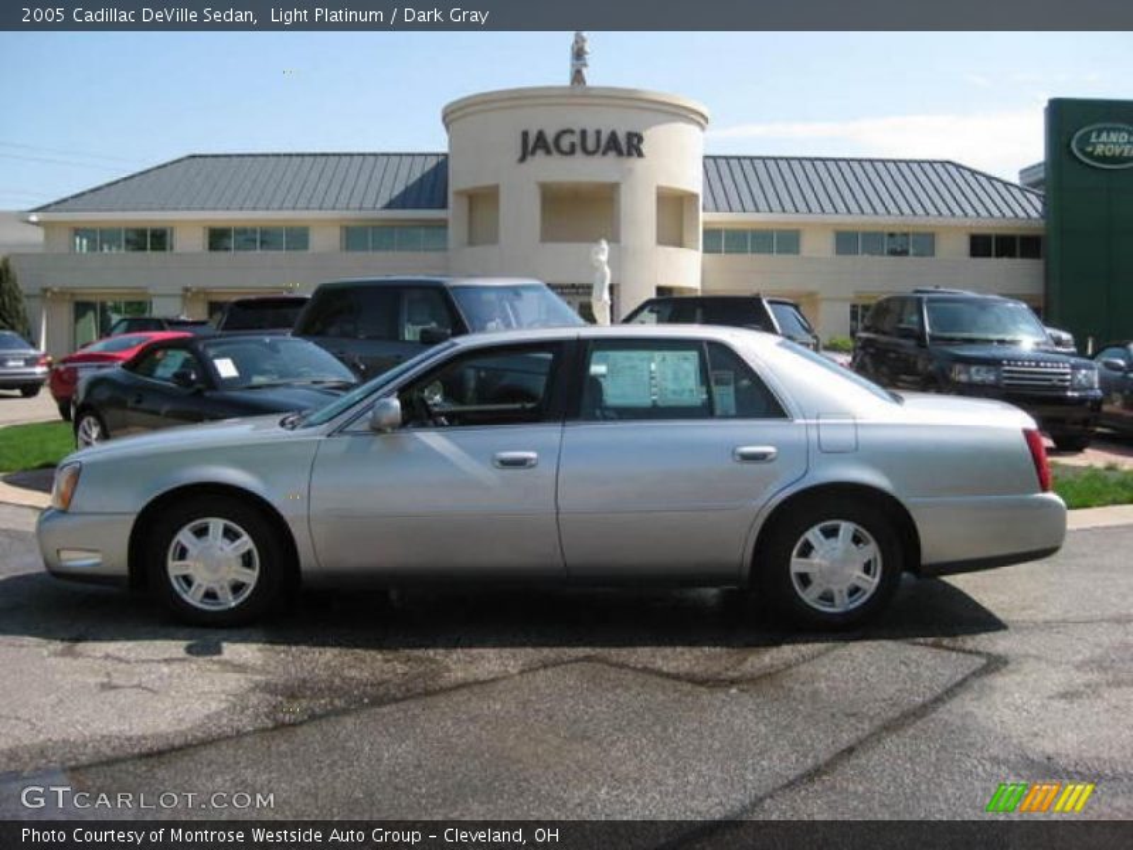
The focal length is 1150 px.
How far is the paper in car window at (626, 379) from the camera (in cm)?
580.5
